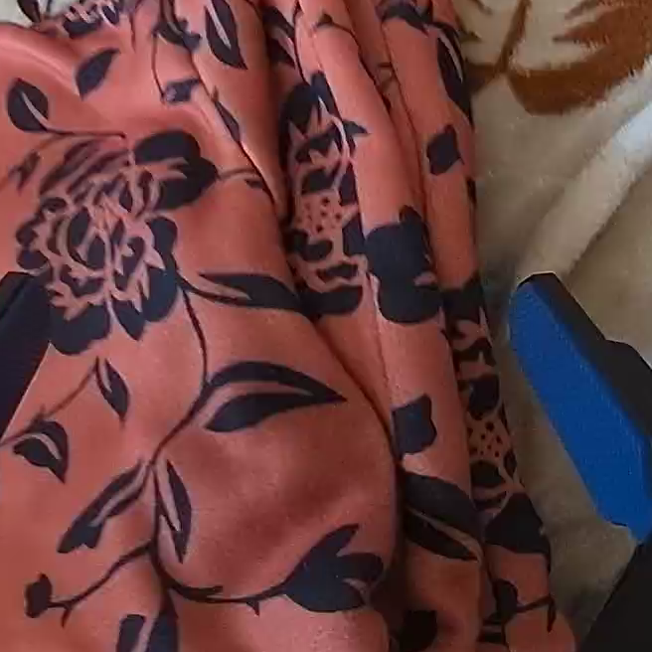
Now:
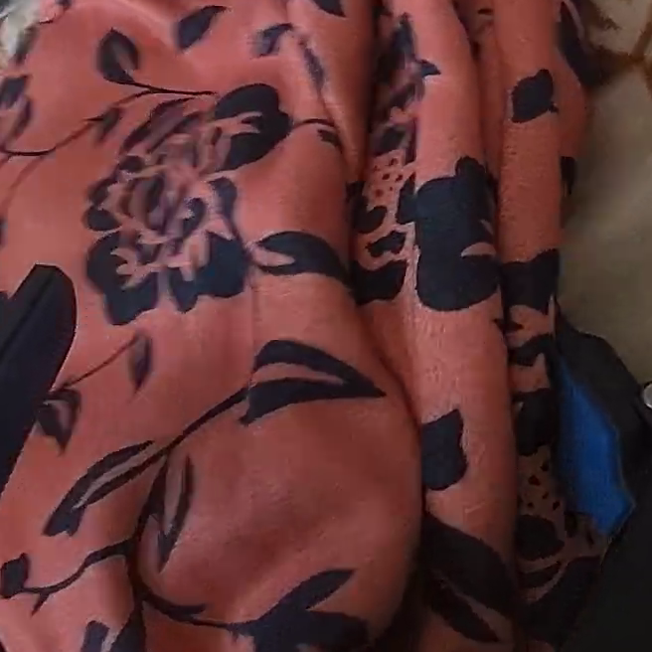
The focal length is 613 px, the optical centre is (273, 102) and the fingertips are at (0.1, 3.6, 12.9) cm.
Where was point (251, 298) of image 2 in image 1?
[191, 318]
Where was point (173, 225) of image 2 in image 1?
[112, 261]
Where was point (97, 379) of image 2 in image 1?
[74, 409]
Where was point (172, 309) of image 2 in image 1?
[126, 337]
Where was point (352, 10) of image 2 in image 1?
[252, 60]
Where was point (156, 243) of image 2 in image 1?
[93, 276]
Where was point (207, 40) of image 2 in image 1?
[108, 83]
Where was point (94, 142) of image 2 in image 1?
[17, 189]
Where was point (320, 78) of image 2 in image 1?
[236, 130]
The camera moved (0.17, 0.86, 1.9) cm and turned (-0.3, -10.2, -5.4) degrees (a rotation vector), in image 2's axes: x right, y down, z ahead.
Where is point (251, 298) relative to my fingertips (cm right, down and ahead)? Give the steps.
Same point in image 1: (191, 318)
Lens distortion: too large to triangulate
Estimated depth ≈ 11.8 cm
Right of the camera = (x − centre x) × depth / focal length = (251 − 273) × 11.8 / 613 = -0.4 cm
Down from the camera = (y − centre y) × depth / focal length = (298 − 102) × 11.8 / 613 = 3.8 cm
Offset = (right, down, depth) − fingertips = (-0.4, 3.8, 11.8) − (0.1, 3.6, 12.9) = (-0.5, 0.2, -1.1) cm
If I closed now, would that point be between the fingertips? yes
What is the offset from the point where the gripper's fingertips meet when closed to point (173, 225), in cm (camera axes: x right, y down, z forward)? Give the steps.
Same point in image 1: (112, 261)
Lens distortion: too large to triangulate
Estimated depth ≈ 15.0 cm
Right of the camera = (x − centre x) × depth / focal length = (173 − 273) × 15.0 / 613 = -2.4 cm
Down from the camera = (y − centre y) × depth / focal length = (225 − 102) × 15.0 / 613 = 3.0 cm
Offset = (right, down, depth) − fingertips = (-2.4, 3.0, 15.0) − (0.1, 3.6, 12.9) = (-2.5, -0.6, 2.1) cm
If I closed now, would that point be between the fingertips? no
